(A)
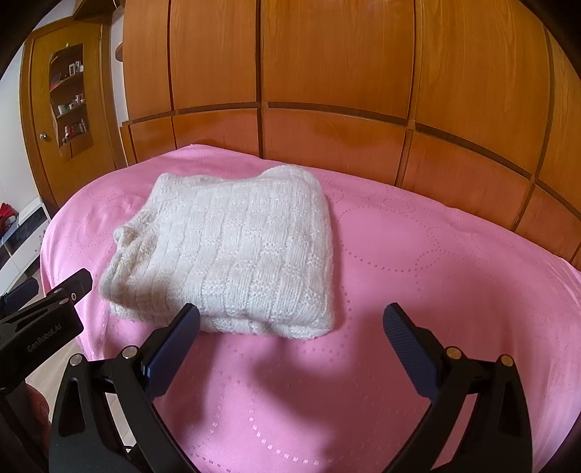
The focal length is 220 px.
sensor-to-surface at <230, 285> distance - 14.3 cm
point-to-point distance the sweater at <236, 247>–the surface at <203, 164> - 45.6 cm
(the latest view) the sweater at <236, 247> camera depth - 16.6 cm
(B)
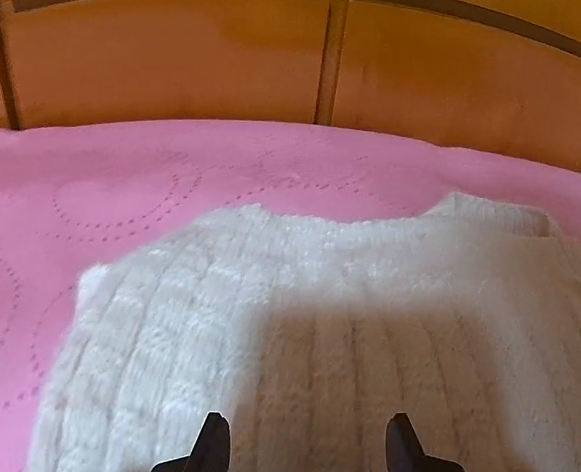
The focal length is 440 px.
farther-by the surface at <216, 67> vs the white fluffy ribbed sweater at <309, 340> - 27.2 cm
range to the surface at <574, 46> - 39.9 cm
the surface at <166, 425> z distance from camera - 13.3 cm
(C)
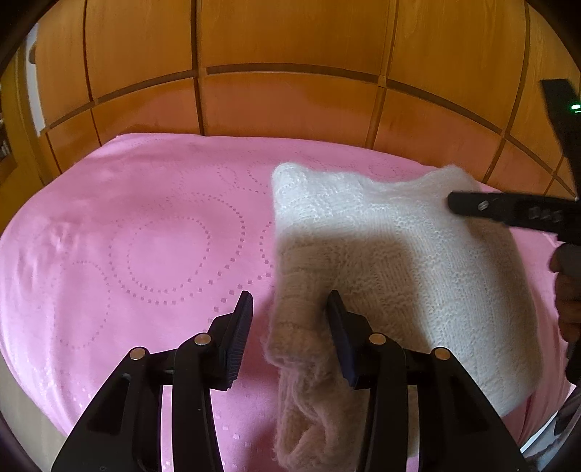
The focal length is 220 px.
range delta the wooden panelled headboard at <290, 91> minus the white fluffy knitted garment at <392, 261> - 23.6 cm
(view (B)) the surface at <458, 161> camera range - 43.3 cm
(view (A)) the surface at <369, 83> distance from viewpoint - 36.9 cm
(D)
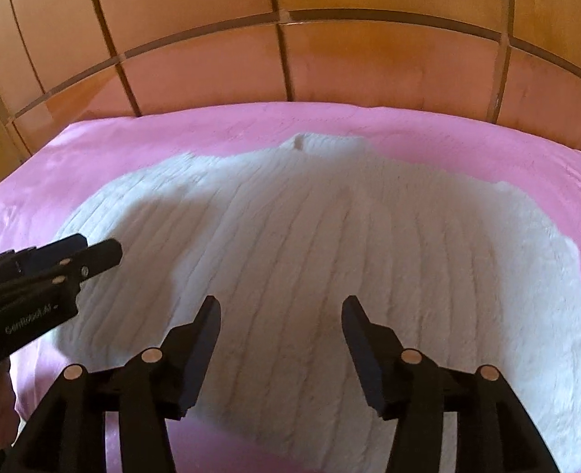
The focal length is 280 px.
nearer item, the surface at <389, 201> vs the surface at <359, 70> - the surface at <389, 201>
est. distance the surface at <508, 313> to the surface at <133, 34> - 67.6 cm
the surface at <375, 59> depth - 35.3 cm
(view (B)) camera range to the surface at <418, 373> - 15.8 cm
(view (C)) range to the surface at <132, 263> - 18.6 cm
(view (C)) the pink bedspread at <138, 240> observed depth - 20.5 cm
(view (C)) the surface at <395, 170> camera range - 36.7 cm
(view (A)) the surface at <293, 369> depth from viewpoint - 15.6 cm
